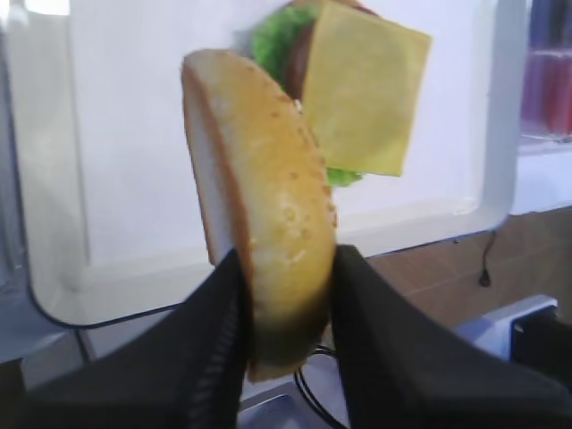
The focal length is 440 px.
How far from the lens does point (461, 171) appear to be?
37.6 cm

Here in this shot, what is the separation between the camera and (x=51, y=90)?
0.225 metres

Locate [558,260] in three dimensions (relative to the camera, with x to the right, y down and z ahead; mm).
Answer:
(1256, 308, 2046)

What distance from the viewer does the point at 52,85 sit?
225mm

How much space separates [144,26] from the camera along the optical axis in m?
0.241

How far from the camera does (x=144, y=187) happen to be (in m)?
0.254

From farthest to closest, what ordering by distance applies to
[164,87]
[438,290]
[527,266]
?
[527,266]
[438,290]
[164,87]

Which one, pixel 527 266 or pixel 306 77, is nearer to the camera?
pixel 306 77

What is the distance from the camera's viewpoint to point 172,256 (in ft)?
0.875

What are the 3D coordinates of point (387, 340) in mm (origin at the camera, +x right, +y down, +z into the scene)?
(16, 24, 72)

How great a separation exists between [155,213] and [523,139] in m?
0.334

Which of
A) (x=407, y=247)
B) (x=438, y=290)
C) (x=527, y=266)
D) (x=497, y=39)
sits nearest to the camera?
(x=407, y=247)

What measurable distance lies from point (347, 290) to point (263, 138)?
0.126ft

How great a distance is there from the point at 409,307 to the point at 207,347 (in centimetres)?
3.9

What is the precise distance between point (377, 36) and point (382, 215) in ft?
0.464

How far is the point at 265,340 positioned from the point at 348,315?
0.067ft

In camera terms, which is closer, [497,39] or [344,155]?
[344,155]

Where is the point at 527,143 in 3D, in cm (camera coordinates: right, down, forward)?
(22.5, -4.7, 41.2)

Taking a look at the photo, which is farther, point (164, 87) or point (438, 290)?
point (438, 290)

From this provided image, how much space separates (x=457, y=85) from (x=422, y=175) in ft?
0.256

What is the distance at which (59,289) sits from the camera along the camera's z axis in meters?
0.231

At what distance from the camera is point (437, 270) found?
1686 millimetres

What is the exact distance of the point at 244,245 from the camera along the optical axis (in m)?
0.093
